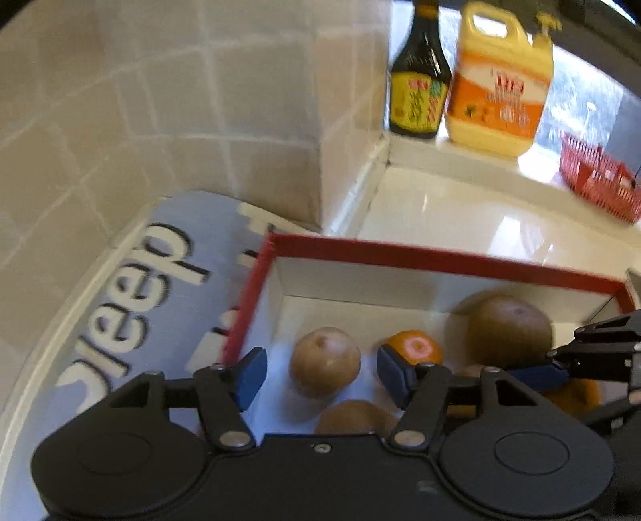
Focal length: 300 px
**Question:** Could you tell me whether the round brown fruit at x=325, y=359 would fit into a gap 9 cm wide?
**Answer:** yes

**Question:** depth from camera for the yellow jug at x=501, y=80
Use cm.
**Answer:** Around 27.1 cm.

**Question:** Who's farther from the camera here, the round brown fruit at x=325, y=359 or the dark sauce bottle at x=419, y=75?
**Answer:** The dark sauce bottle.

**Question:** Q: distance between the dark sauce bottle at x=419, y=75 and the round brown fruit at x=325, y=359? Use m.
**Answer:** I'd say 0.363 m.

